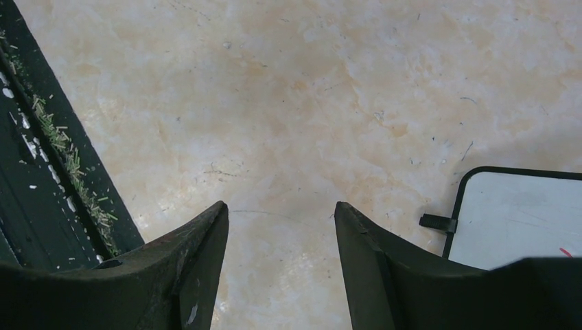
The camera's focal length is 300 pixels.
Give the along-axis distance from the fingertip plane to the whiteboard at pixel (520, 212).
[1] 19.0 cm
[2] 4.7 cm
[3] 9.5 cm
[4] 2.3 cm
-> 2
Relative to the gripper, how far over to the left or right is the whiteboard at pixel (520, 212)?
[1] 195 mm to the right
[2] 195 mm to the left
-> 1
